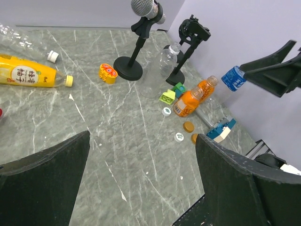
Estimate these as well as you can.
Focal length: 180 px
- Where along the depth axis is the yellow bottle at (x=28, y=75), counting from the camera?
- around 44.0 centimeters
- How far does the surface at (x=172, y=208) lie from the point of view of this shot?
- around 46.1 centimeters
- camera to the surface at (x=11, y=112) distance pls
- around 42.5 centimeters
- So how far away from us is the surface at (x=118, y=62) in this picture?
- around 65.1 centimeters
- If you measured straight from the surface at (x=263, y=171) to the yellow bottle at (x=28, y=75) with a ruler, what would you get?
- around 51.3 centimeters
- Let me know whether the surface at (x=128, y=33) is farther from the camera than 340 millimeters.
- yes
